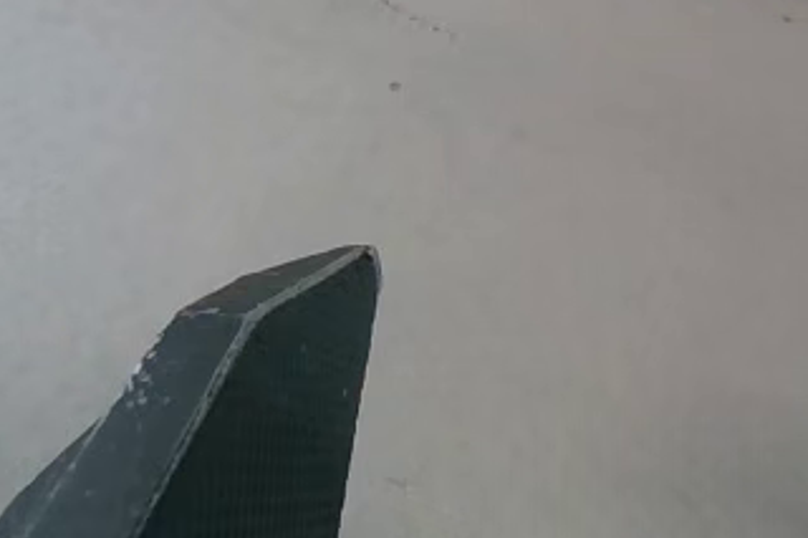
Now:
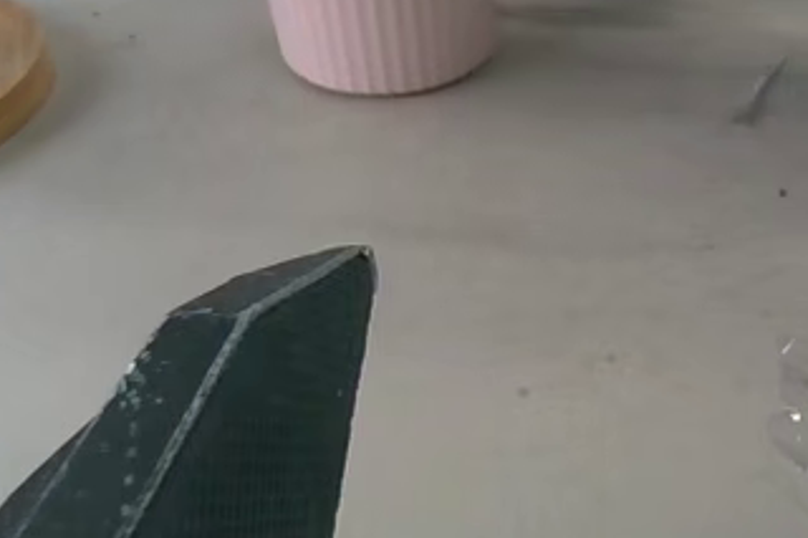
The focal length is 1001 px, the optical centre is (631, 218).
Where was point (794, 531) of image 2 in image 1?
out of view
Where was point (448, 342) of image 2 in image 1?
out of view
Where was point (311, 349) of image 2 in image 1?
on the gripper
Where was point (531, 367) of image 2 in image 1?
[800, 0]
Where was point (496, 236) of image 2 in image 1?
out of view
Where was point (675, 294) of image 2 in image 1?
out of view
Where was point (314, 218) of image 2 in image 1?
out of view
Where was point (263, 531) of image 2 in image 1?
on the gripper
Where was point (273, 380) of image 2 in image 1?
on the gripper
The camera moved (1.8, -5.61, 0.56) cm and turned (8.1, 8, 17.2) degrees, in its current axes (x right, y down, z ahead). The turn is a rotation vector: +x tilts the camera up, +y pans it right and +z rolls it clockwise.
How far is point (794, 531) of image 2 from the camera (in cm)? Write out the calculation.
Same point in image 1: out of view, so can't triangulate
Estimated depth ~ 19.8 cm
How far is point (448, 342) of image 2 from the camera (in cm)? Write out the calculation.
Same point in image 1: out of view, so can't triangulate
Estimated depth ~ 23.3 cm
